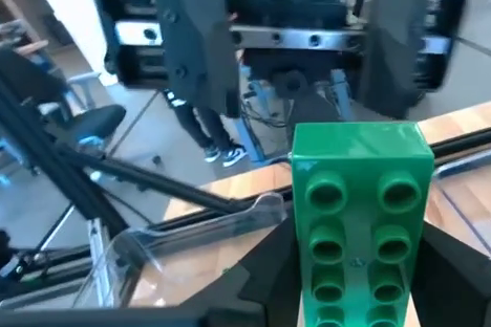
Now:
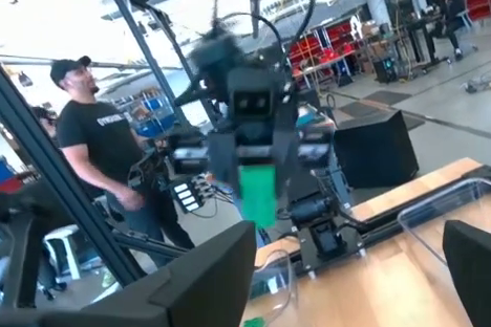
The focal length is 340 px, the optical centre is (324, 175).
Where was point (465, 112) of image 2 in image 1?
[490, 31]
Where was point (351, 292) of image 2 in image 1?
hidden
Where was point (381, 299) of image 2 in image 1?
hidden
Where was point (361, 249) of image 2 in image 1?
hidden
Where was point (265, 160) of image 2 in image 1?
moved
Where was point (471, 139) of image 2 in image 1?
out of view
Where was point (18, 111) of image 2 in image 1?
out of view
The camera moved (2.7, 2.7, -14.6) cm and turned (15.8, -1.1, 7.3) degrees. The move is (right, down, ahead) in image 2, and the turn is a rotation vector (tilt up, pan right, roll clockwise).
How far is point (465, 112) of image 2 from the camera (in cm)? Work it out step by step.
Same point in image 1: (490, 31)
Lens distortion: small
Corrected for the turn = (490, 31) rotated by (-15.8, 1.1, -7.3) degrees = (472, 113)
Disparity in x = 472 - 465 = 7 px, too small to triangulate
Depth by eye: about 373.1 cm
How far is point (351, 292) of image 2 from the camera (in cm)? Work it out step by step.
Same point in image 1: hidden, so can't triangulate
Depth by eye: about 57.2 cm
